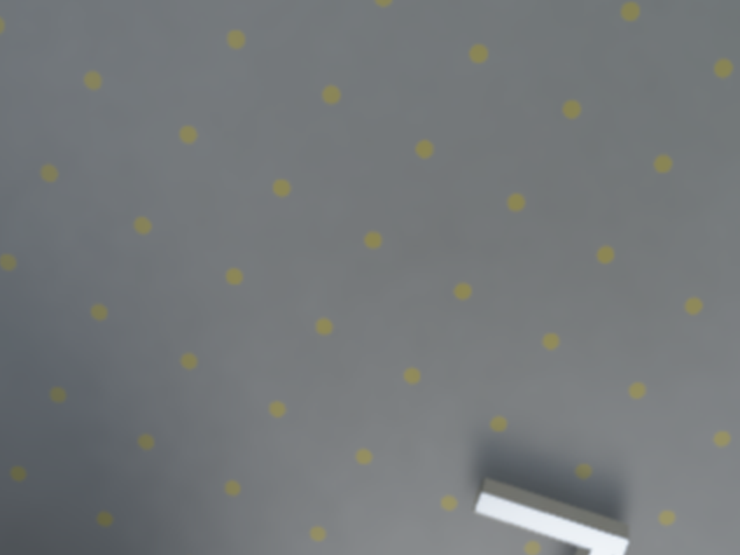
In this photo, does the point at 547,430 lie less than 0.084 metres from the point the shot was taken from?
nope

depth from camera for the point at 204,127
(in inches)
7.3 inches

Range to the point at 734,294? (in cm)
18.3 centimetres

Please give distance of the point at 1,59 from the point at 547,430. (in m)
0.113 metres

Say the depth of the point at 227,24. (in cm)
18.2 centimetres

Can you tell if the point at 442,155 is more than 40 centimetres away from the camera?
nope

